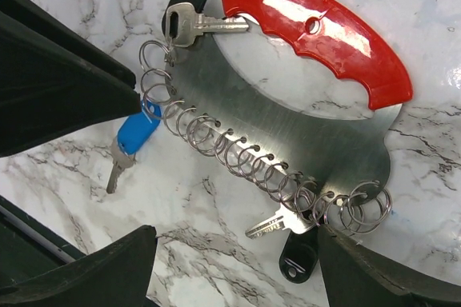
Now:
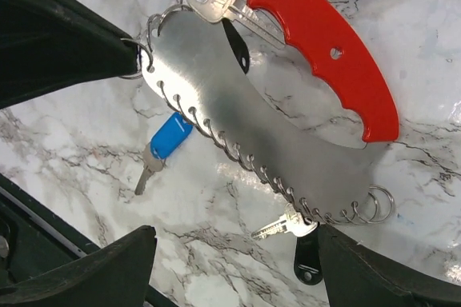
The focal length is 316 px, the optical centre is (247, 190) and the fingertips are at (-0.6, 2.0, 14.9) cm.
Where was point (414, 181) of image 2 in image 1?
[411, 173]
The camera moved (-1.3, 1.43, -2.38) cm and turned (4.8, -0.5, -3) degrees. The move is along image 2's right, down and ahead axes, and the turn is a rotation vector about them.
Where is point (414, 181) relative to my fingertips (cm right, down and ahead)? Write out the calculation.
Match in image 1: (411, 173)
Lens distortion: small
Without the rotation = (411, 173) rotated by (-4.8, 0.5, 3) degrees = (415, 208)
Parallax in y = 208 − 181 = 27 px
Pixels from centre = 208 − 190 = 18 px
Depth = (focal length × move down − pixels from centre × move ahead) / parallax = (316 × 1.43 − 18 × (-2.38)) / 27 = (451.88 − (-42.84)) / 27 = 494.72 / 27 = 18.3 cm
Right of the camera = (x − centre x) × depth / focal length = (414 − 247) × 18.3 / 316 = 9.7 cm
Down from the camera = (y − centre y) × depth / focal length = (181 − 190) × 18.3 / 316 = -0.5 cm
From the fingertips = (right, down, depth) − fingertips = (9.7, -0.5, 18.3) − (-0.6, 2.0, 14.9) = (10.3, -2.5, 3.4) cm
Between the fingers? no
